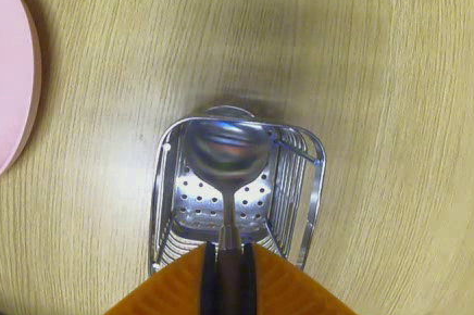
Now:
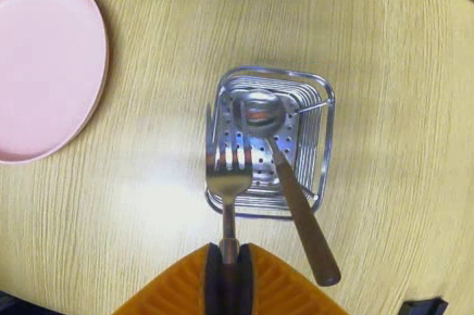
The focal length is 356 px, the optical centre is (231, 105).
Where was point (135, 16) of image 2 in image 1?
[76, 14]
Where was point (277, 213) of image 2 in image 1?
hidden
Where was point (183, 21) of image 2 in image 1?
[135, 20]
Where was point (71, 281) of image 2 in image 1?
[31, 313]
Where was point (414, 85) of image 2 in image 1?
[421, 103]
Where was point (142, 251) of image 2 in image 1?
[100, 290]
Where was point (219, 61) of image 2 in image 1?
[181, 70]
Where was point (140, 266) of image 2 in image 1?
[100, 304]
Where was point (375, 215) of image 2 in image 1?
[363, 254]
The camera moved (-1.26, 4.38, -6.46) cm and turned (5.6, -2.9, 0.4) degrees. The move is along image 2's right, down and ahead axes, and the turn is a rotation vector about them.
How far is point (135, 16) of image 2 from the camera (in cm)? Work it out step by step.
Match in image 1: (76, 14)
Lens distortion: too large to triangulate
Depth by eye ≈ 31.7 cm
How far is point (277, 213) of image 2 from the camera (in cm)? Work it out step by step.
Match in image 1: hidden, so can't triangulate
Depth by eye ≈ 28.5 cm
